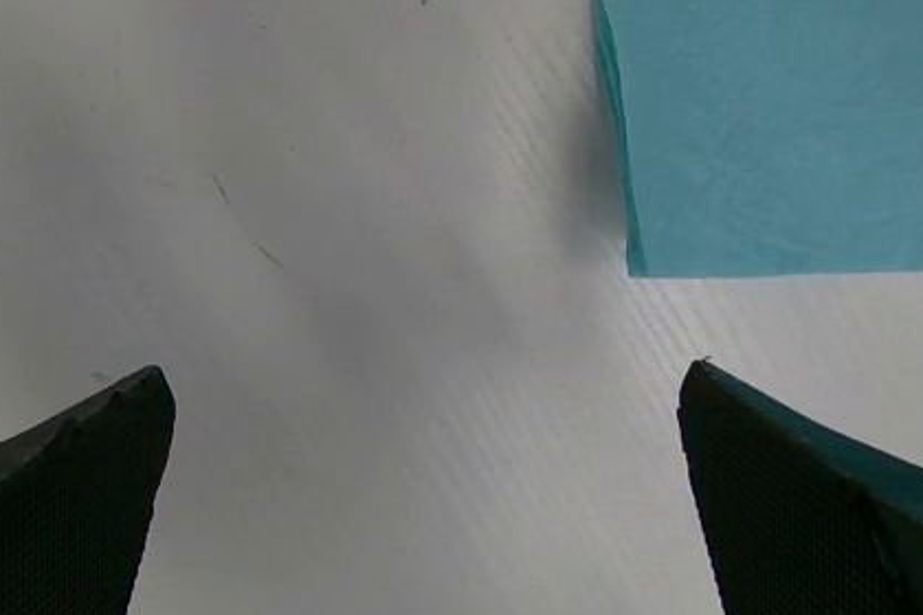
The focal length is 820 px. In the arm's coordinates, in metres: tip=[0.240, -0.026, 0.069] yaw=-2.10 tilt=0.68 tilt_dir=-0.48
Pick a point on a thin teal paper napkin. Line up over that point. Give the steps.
Thin teal paper napkin: pixel (842, 88)
Where the gripper would land: (425, 319)
Gap right in the image ≈ 0.095 m
Gap up in the image ≈ 0.055 m
Image right, in the arm's axes = (cos(yaw), sin(yaw)) = (cos(-2.10), sin(-2.10)) = (-0.505, -0.863)
Image up, in the arm's axes = (-sin(yaw), cos(yaw)) = (0.863, -0.505)
Move = gap right * image right + gap up * image up = 0.095 * (-0.505, -0.863) + 0.055 * (0.863, -0.505) = (-0.001, -0.110) m
Target = tip + move = (0.240, -0.026) + (-0.001, -0.110) = (0.239, -0.136) m
Length of the move = sqrt((-0.001)^2 + (-0.110)^2) = 0.110 m
Already lined up (within 0.02 m)? 0.110 >= 0.02, so no
